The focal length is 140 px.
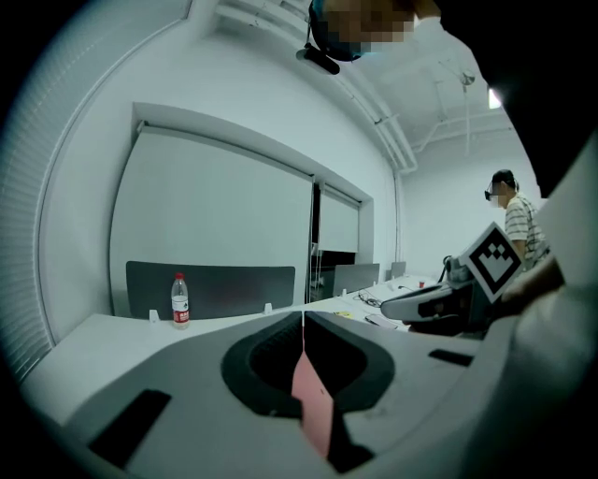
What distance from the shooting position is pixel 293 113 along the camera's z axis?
2.840ft

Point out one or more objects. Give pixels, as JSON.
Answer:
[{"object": "water bottle", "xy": [178, 299]}]

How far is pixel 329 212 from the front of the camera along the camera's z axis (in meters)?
1.365

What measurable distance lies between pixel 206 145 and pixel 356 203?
1.607 metres

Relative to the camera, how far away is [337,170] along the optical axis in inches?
45.21

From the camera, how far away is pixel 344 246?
152.1 cm

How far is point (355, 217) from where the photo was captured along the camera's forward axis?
1.675 metres

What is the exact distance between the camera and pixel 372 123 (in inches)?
55.08

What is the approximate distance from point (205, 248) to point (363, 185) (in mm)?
1560

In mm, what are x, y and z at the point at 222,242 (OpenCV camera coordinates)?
(-439, 13, 734)

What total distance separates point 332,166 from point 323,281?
3.462ft

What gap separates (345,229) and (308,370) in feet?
4.542

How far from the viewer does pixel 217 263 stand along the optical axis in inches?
28.07

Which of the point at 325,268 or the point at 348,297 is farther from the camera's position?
the point at 325,268

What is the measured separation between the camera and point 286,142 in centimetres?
81.9

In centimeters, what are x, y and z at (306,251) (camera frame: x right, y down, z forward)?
(4.8, 8.5, 111.0)

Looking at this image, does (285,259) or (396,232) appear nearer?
(285,259)
